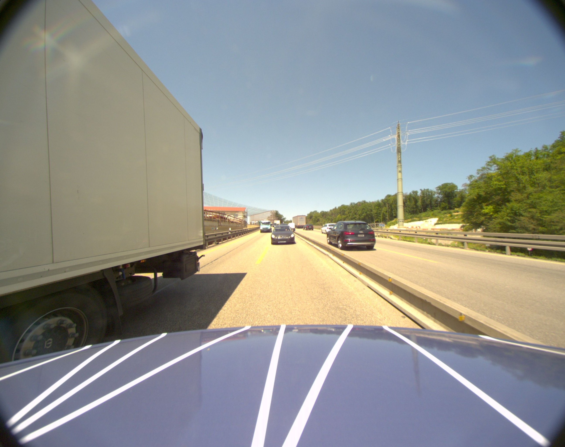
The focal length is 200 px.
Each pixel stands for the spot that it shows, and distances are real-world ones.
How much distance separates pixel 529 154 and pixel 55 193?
74.1 meters

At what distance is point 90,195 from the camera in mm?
2089

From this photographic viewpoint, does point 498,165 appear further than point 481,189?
No

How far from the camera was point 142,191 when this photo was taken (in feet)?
9.43

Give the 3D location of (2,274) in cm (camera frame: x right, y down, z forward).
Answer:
(-200, 34, 141)

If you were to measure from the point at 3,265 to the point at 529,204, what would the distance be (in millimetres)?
59112

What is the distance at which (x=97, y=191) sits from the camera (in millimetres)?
2166

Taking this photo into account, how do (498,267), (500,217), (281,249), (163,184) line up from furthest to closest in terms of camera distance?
(500,217) → (281,249) → (498,267) → (163,184)

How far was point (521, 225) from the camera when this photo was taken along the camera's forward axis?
3669 cm

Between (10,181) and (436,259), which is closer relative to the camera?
(10,181)

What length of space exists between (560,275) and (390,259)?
4.42 metres

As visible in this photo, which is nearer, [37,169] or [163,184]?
[37,169]

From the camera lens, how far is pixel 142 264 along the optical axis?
9.19ft

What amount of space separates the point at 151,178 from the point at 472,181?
80.6 meters

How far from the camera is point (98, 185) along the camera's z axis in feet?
7.15

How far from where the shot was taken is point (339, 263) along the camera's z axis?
7235mm

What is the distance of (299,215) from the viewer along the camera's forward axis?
59817 mm

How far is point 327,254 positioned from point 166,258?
280 inches

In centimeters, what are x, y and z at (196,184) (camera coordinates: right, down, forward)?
(-203, -95, 463)

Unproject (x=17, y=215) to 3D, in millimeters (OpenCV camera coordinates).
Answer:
(-2013, -81, 1501)

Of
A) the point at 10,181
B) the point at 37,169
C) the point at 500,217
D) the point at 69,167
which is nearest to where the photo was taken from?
the point at 10,181

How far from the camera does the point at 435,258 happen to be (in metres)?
8.66

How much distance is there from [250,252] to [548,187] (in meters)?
68.1
